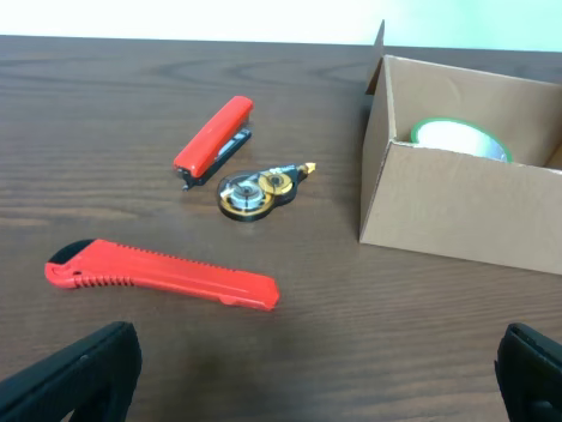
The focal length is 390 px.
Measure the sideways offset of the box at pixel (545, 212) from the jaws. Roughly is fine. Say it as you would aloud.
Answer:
right by one hundred fifty-six millimetres
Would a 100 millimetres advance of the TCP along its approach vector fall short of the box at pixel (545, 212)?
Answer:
yes
